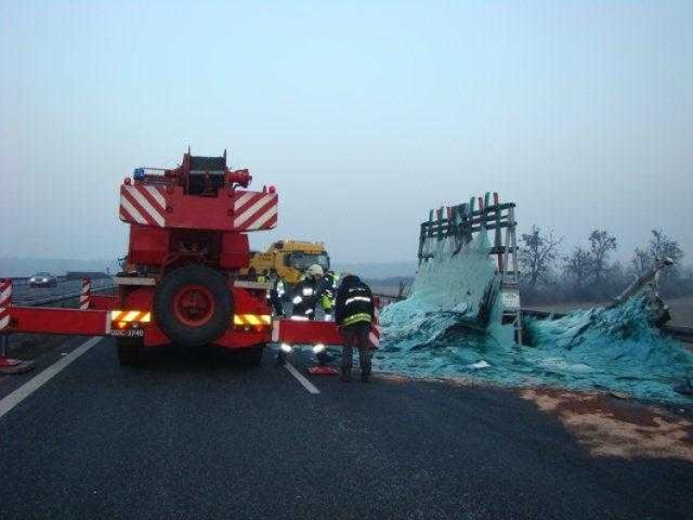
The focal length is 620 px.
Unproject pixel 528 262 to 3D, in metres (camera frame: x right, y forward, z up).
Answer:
(17.41, 59.22, -0.26)

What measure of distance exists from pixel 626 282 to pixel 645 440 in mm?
60359

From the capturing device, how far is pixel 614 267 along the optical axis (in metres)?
70.8

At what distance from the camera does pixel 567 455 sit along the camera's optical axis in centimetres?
570

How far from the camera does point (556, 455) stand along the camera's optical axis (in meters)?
5.66

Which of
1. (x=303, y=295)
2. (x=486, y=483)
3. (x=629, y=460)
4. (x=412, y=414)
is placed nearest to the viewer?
(x=486, y=483)

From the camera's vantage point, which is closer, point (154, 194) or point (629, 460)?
point (629, 460)

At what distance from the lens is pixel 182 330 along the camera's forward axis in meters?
8.69

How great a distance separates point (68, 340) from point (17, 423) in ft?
26.6

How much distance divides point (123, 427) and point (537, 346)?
10011 millimetres

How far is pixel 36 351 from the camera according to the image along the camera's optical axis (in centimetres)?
1160

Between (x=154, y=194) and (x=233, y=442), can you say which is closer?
(x=233, y=442)

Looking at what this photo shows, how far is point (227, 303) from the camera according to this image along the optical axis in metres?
8.85

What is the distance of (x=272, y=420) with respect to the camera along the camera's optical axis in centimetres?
638

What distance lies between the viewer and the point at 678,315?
37125mm

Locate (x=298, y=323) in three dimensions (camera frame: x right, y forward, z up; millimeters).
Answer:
(-746, 9609, -981)

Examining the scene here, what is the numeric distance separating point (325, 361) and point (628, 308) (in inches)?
238

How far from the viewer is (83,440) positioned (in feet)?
17.7

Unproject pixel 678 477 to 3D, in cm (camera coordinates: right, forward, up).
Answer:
(279, 522, -183)

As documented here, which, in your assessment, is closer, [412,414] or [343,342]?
[412,414]

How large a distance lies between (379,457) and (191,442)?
5.47 ft

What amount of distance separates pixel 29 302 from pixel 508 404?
11.7 m

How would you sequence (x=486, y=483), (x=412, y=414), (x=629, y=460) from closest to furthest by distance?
1. (x=486, y=483)
2. (x=629, y=460)
3. (x=412, y=414)
